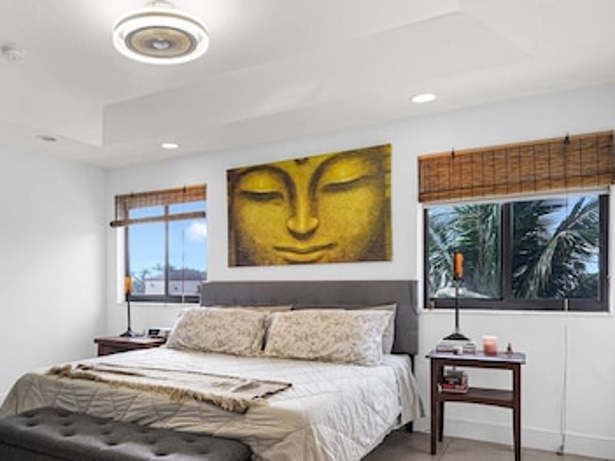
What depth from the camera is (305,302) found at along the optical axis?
439cm

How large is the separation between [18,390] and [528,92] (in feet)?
12.3

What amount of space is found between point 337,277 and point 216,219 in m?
1.32

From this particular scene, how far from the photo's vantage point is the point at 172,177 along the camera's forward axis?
17.2ft

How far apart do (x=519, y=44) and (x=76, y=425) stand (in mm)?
3040

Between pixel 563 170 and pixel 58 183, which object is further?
pixel 58 183

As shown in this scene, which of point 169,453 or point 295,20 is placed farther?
point 295,20

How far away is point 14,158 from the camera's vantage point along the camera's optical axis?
4576mm

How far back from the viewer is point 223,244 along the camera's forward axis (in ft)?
16.2

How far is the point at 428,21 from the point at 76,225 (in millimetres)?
3725

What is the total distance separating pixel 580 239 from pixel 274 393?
2.50 metres

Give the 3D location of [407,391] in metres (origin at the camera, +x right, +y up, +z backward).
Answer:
(0.67, -1.10, -3.71)

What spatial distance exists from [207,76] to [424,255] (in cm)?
209

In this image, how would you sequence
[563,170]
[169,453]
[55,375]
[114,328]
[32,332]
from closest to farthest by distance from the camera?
[169,453], [55,375], [563,170], [32,332], [114,328]

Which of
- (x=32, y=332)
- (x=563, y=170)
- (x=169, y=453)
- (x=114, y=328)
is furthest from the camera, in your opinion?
(x=114, y=328)

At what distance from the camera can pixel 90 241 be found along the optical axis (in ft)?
17.6

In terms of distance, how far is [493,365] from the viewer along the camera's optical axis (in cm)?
345

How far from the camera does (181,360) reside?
3.54 meters

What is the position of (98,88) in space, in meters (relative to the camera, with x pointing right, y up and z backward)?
(-1.56, 1.06, -3.93)

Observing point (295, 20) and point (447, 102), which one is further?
point (447, 102)

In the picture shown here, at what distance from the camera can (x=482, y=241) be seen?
4.19 metres

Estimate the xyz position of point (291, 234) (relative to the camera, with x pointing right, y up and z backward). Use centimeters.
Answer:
(-15, -4, -463)

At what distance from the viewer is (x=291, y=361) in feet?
11.7
